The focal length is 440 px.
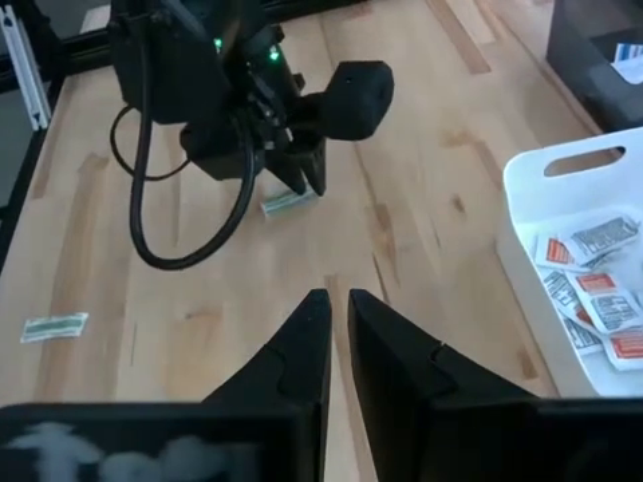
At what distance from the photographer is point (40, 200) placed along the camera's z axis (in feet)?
1.553

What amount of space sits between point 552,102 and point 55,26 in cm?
66.8

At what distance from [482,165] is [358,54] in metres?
0.230

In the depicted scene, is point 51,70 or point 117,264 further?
point 51,70

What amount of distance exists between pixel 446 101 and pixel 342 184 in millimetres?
152

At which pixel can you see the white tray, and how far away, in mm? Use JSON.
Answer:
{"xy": [576, 169], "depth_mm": 355}

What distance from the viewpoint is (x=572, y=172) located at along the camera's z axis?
1.163 feet

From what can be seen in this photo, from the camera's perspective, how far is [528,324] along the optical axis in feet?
1.059

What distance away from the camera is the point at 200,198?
17.26 inches

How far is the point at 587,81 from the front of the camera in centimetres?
41.2

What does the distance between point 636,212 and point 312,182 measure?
0.260m

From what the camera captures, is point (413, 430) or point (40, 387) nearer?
point (413, 430)

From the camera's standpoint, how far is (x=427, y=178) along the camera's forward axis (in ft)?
1.341

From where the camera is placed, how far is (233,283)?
0.377 metres

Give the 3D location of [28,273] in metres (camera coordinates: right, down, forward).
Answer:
(-0.288, 0.032, 0.415)

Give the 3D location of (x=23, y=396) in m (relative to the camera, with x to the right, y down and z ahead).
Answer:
(-0.246, 0.129, 0.347)

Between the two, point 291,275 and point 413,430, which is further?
point 291,275

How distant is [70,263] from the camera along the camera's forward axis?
1.363 ft
